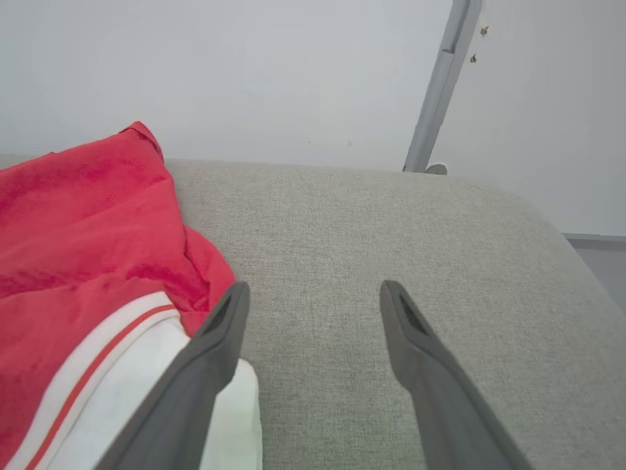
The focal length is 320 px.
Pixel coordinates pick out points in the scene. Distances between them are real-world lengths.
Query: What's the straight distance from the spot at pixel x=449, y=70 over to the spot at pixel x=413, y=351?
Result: ~21.6 inches
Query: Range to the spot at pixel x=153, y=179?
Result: ~11.0 inches
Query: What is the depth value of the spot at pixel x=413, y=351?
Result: ~3.2 inches
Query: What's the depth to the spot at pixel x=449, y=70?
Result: ~20.0 inches
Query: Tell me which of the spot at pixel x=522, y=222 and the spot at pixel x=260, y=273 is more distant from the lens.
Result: the spot at pixel x=522, y=222
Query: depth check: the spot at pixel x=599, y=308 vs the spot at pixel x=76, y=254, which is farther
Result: the spot at pixel x=599, y=308
